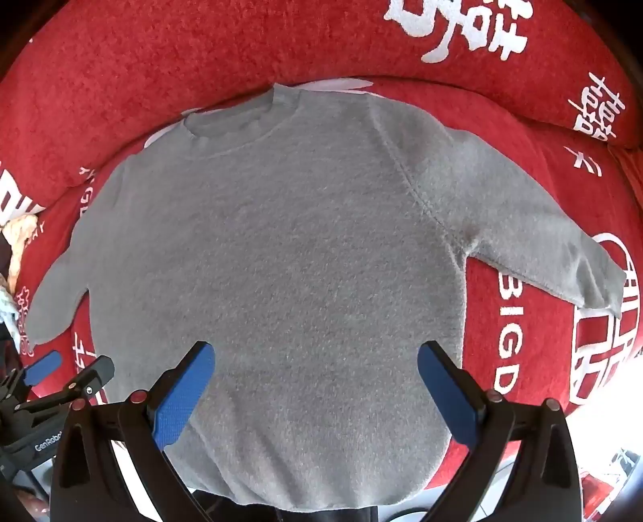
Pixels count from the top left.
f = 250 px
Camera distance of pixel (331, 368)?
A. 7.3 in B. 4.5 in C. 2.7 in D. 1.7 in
A
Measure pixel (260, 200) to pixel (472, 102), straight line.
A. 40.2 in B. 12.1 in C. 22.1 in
B
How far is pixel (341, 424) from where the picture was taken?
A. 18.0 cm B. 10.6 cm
A
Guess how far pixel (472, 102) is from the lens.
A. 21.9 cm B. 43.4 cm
A
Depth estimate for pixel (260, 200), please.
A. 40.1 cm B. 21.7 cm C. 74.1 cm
B
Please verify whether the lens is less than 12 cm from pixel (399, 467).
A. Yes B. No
B
